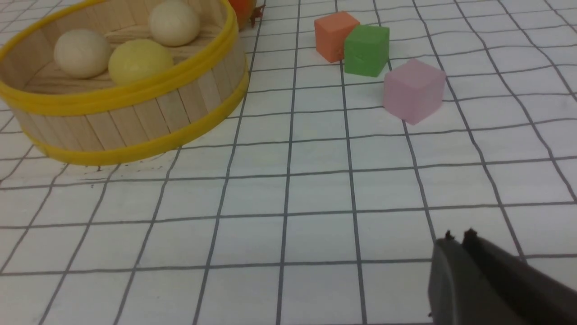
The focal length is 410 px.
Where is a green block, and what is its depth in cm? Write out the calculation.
Pixel: (367, 39)
Edges: (364, 75), (368, 26)
Apparent size = sqrt((368 - 364)^2 + (75 - 26)^2) = 49 px
Real size: about 4.7 cm
Distance = focal length * real size / apparent size = 410 * 4.7 / 49 = 39.3 cm
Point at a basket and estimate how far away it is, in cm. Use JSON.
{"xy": [97, 123], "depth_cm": 31.5}
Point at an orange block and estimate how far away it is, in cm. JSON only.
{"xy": [335, 25], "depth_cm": 41.1}
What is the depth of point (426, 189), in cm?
28.5
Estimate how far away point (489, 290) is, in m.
0.09
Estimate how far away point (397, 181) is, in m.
0.29
